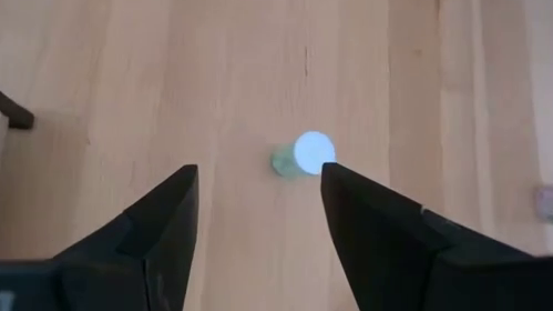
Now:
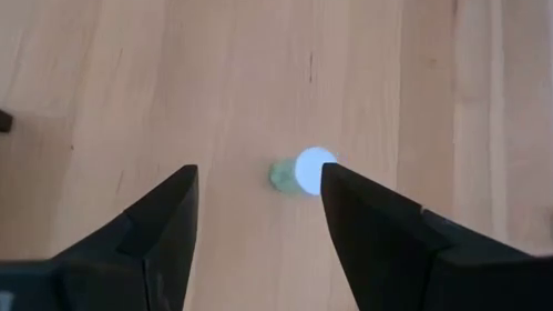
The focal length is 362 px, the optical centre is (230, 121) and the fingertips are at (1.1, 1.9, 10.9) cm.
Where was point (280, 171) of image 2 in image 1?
[281, 158]
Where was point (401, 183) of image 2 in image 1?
[393, 166]
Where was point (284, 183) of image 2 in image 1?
[285, 168]
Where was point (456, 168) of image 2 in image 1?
[443, 149]
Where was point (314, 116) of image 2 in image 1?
[310, 106]
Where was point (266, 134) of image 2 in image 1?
[266, 125]
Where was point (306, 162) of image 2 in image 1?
[303, 145]
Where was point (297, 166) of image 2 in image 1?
[296, 149]
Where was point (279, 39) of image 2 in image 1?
[275, 37]
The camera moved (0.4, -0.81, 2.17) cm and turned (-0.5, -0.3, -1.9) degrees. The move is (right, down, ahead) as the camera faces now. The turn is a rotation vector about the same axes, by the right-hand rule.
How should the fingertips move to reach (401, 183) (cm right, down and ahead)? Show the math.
Same point in image 1: (393, 166)
Lens distortion: small
With the camera's turn undone = (393, 166) rotated by (0.5, 0.3, 1.9) degrees = (394, 168)
Shift in y = 168 − 183 = -15 px
Pixels from centre = 168 − 121 = 47 px
Depth = (focal length × move down − pixels from centre × move ahead) / shift = (362 × (-0.81) − 47 × 2.17) / (-15) = (-293.22 − 101.99) / (-15) = -395.21 / (-15) = 26.3 cm
Right of the camera ≈ 12.6 cm
Down from the camera ≈ 4.5 cm
From the fingertips = (right, down, depth) − fingertips = (12.6, 4.5, 26.3) − (1.1, 1.9, 10.9) = (11.5, 2.6, 15.4) cm
Between the fingers? no
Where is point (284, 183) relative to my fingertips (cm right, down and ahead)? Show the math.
Same point in image 1: (285, 168)
Lens distortion: small
With the camera's turn undone = (285, 168) rotated by (0.5, 0.3, 1.9) degrees = (285, 167)
Shift in y = 167 − 183 = -16 px
Pixels from centre = 167 − 121 = 46 px
Depth = (focal length × move down − pixels from centre × move ahead) / shift = (362 × (-0.81) − 46 × 2.17) / (-16) = (-293.22 − 99.82) / (-16) = -393.04 / (-16) = 24.6 cm
Right of the camera = (x − centre x) × depth / focal length = (284 − 230) × 24.6 / 362 = 3.7 cm
Down from the camera = (y − centre y) × depth / focal length = (183 − 121) × 24.6 / 362 = 4.2 cm
From the fingertips = (right, down, depth) − fingertips = (3.7, 4.2, 24.6) − (1.1, 1.9, 10.9) = (2.6, 2.3, 13.7) cm
Between the fingers? no
